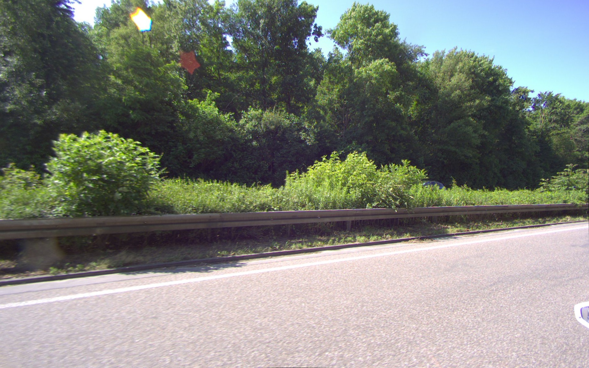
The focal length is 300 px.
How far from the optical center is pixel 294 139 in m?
25.9

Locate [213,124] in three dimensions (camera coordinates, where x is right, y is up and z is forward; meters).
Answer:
(-6.13, 4.41, 22.37)

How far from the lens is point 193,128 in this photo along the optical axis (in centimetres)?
2201

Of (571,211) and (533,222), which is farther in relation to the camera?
(571,211)

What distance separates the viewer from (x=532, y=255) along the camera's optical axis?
21.9ft

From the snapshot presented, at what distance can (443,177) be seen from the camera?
39172 mm

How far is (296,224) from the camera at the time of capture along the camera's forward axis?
841cm

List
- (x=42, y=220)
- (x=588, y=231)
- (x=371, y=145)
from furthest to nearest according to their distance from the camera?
(x=371, y=145), (x=588, y=231), (x=42, y=220)

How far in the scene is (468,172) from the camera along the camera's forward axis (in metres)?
40.5

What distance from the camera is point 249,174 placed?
81.9 feet

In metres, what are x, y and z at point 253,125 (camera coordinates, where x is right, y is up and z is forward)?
(-3.61, 4.92, 25.41)

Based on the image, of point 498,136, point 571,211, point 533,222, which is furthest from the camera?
point 498,136

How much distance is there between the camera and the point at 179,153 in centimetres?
2197

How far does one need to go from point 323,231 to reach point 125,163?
4.92m

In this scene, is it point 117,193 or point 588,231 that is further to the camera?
point 588,231

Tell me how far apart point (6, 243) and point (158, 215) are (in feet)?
7.63

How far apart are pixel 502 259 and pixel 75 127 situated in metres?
22.9

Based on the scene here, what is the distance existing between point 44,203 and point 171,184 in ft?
9.03

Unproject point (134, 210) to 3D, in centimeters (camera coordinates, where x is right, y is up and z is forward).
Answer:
(-298, -43, 556)

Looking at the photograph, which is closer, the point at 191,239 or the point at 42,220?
the point at 42,220

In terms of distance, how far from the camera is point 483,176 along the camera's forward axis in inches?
1693

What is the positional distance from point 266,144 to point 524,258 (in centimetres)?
2095

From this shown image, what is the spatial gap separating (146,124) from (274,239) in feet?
62.4
